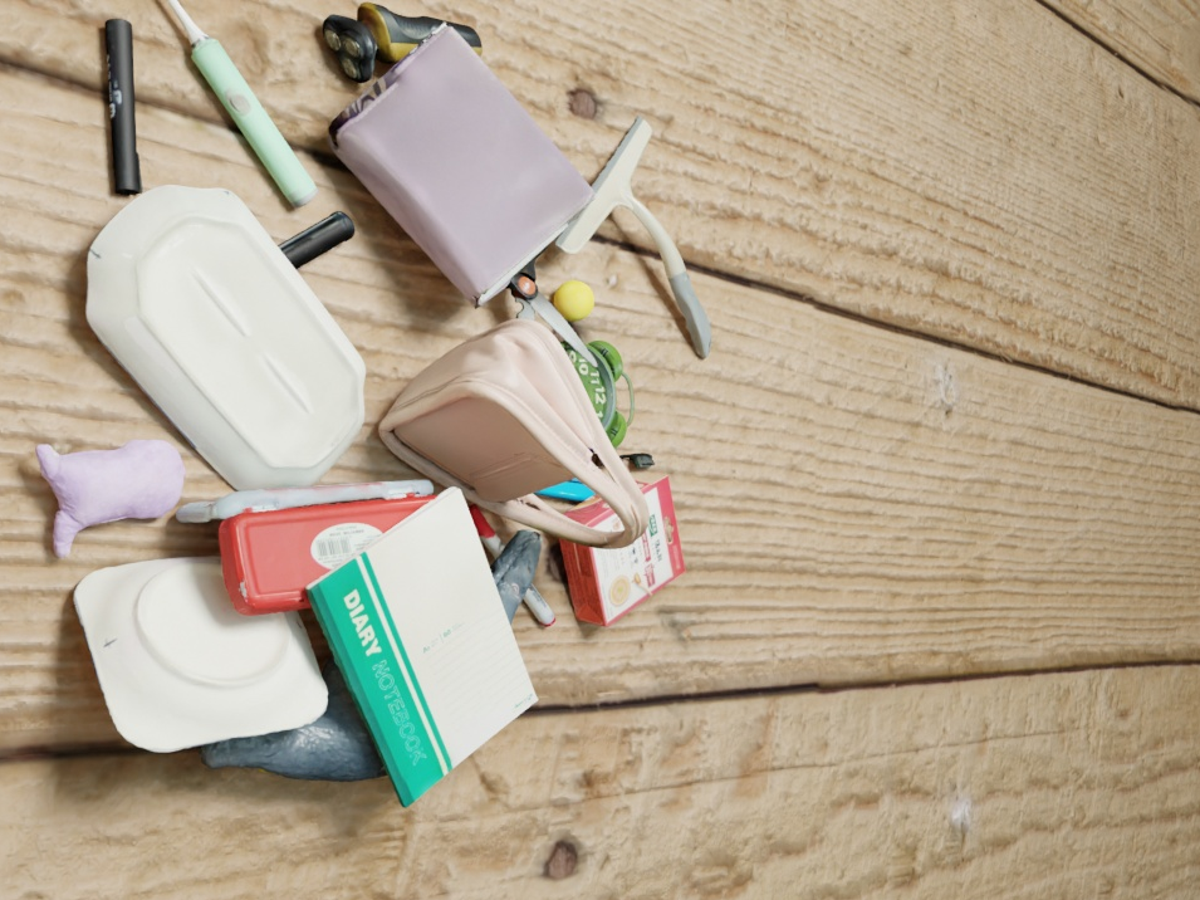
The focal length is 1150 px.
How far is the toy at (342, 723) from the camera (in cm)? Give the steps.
Opposite edges: (207, 767), (540, 537)
Physical span ≈ 33.5 cm
Span in the image = √((540 − 207)² + (767 − 537)²) = 405 px
Depth = focal length × physical span ÷ span in the image = 1150 × 33.5 ÷ 405 = 95.1 cm
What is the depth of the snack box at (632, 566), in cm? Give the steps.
Opposite edges: (585, 502), (611, 624)
Physical span ≈ 12.4 cm
Span in the image = √((611 − 585)² + (624 − 502)²) = 125 px
Depth = focal length × physical span ÷ span in the image = 1150 × 12.4 ÷ 125 = 114.1 cm
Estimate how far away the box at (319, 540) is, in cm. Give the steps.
Opposite edges: (175, 517), (430, 499)
Physical span ≈ 20.1 cm
Span in the image = √((430 − 175)² + (517 − 499)²) = 256 px
Depth = focal length × physical span ÷ span in the image = 1150 × 20.1 ÷ 256 = 90.3 cm
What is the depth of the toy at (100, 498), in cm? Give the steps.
Opposite edges: (40, 470), (185, 470)
Physical span ≈ 10.6 cm
Span in the image = 185 − 40 = 145 px
Depth = focal length × physical span ÷ span in the image = 1150 × 10.6 ÷ 145 = 84.1 cm
